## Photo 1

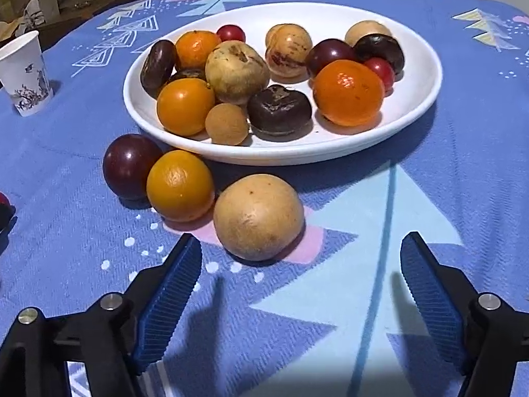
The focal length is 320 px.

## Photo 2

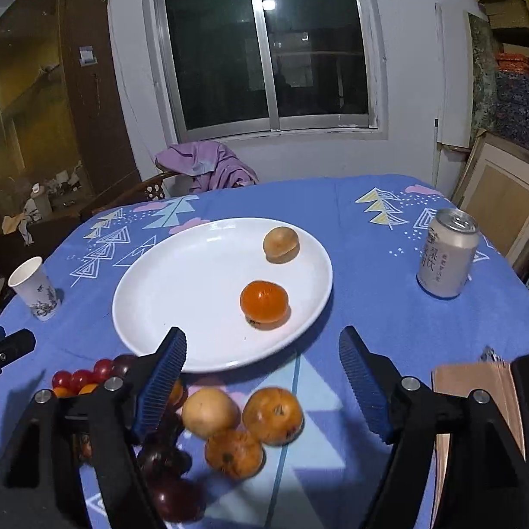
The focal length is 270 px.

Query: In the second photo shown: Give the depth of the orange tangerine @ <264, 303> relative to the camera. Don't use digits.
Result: twenty-four centimetres
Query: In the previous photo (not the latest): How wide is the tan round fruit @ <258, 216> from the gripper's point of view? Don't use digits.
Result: four centimetres
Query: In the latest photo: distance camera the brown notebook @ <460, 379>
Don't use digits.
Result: seventeen centimetres
